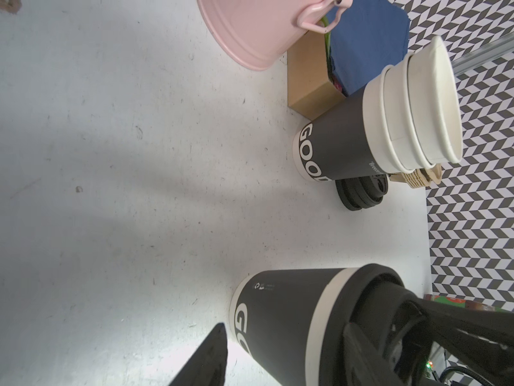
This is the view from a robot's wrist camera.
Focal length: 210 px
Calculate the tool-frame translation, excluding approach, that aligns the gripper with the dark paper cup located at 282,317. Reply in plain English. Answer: Move 0.4 cm to the right and 2.4 cm down.
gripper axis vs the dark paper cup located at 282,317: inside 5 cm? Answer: Yes.
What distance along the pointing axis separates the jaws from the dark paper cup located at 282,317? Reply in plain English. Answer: About 2.4 cm.
